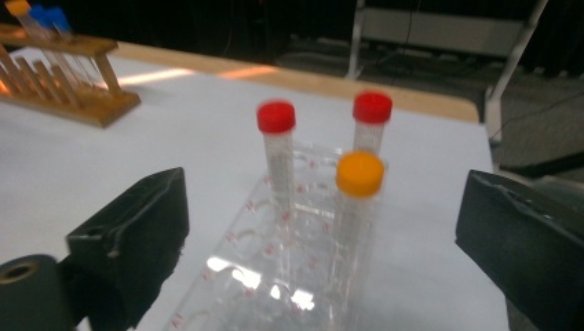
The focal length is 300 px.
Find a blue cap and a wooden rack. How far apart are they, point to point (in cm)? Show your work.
Blue cap: at (55, 14), depth ≈ 33.3 cm
Wooden rack: at (37, 87), depth ≈ 38.2 cm
Gap in the image plane ≈ 9.3 cm
Depth gap = 38.2 − 33.3 = 4.9 cm
Distance = √(gap in the image plane² + depth gap²) = √(9.3² + 4.9²) = 10.5 cm
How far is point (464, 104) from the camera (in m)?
0.434
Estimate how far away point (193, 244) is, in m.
0.245
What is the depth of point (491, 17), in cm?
165.4
